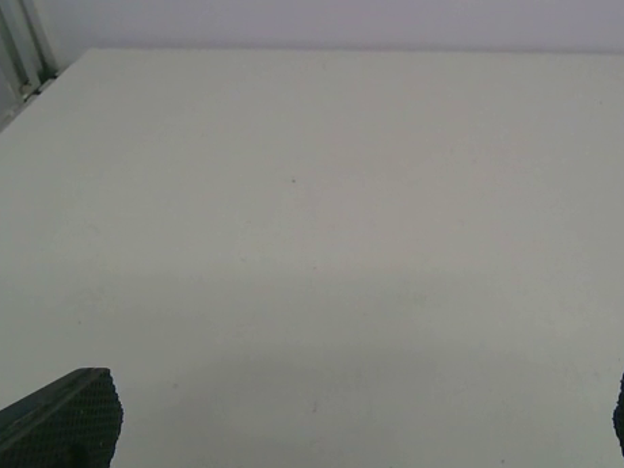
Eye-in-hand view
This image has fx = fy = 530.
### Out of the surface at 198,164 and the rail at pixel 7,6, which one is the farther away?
the rail at pixel 7,6

